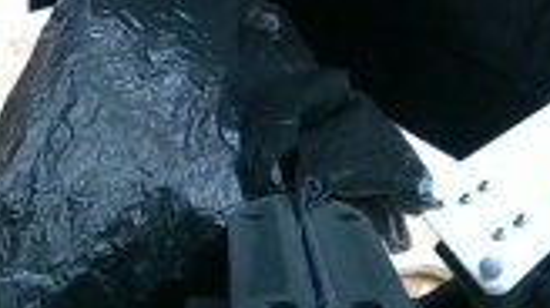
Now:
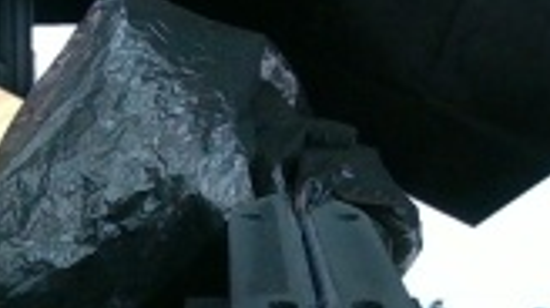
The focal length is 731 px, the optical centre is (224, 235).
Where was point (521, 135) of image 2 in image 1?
out of view
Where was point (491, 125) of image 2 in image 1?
out of view
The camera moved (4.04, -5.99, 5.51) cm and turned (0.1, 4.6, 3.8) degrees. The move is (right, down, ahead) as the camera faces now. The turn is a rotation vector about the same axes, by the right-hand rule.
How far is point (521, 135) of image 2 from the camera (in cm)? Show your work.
Match in image 1: out of view, so can't triangulate
Depth by eye ≈ 116.0 cm
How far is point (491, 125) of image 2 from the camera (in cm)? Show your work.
Match in image 1: out of view, so can't triangulate
Depth by eye ≈ 117.7 cm
